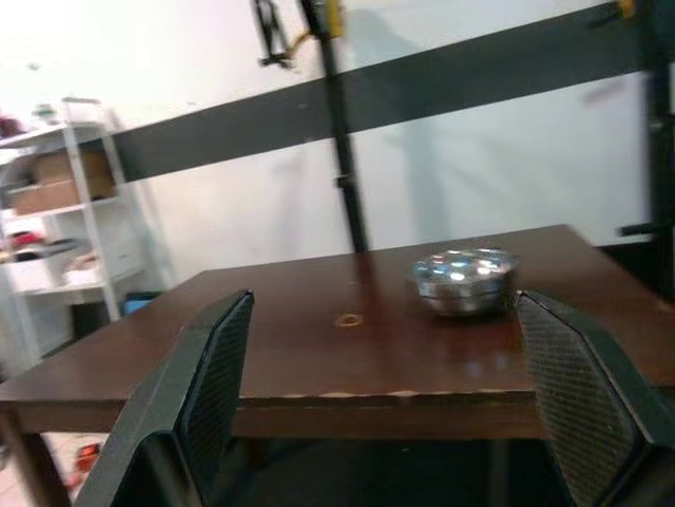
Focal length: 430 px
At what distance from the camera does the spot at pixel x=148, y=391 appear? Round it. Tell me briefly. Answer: Looks like 7 cm.
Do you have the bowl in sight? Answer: Yes
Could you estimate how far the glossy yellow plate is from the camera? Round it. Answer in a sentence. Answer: I don't see the glossy yellow plate anywhere in the frame.
